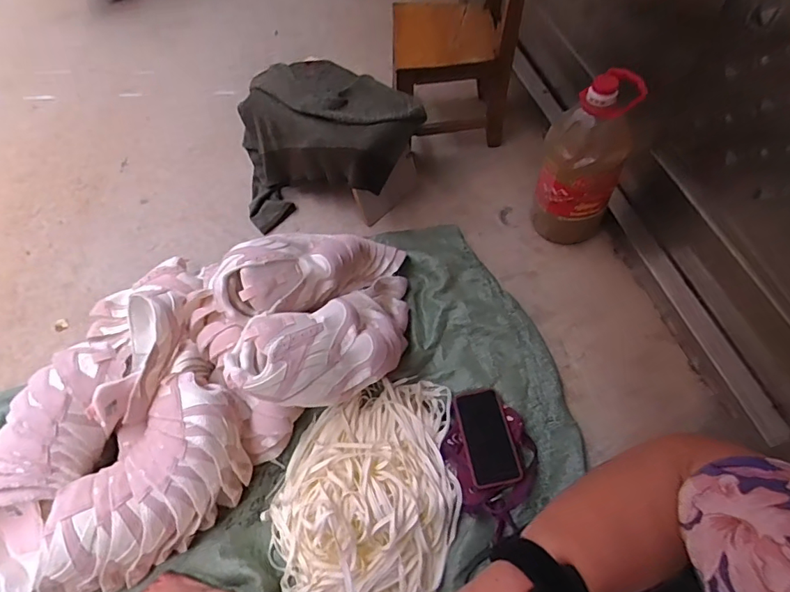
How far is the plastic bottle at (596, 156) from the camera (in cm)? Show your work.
Edges: (619, 67), (550, 241)
Real size ≈ 38.9 cm
Apparent size = √((619 − 550)² + (241 − 67)²) = 187 px
Focal length ≈ 490 px
Distance from the camera = focal length × real size / apparent size = 490 × 38.9 / 187 = 101.9 cm
